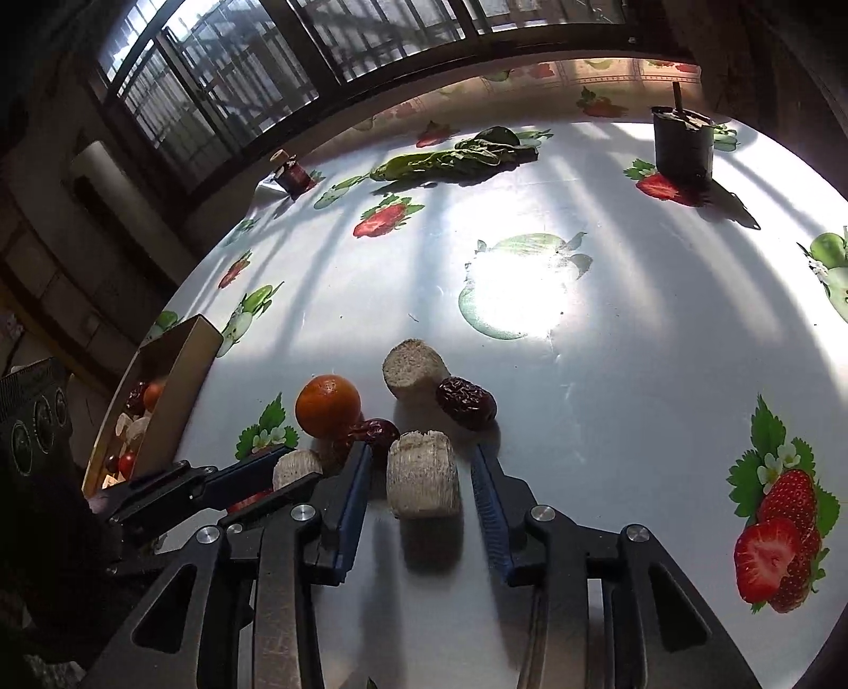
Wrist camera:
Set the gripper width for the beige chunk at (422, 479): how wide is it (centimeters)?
2.5
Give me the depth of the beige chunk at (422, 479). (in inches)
4.1
